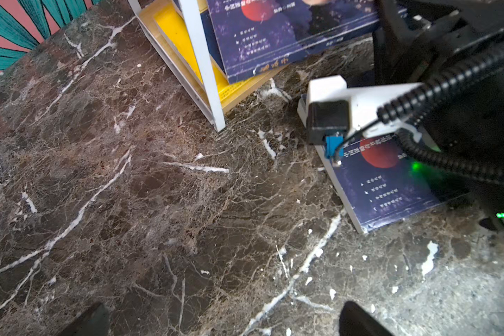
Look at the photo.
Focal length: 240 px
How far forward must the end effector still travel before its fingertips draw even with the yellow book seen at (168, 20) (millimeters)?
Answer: 280 mm in the pointing direction.
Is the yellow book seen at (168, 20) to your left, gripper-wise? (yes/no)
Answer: Yes.
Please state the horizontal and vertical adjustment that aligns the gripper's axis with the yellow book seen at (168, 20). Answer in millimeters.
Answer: Move 66 mm to the left and 121 mm up.
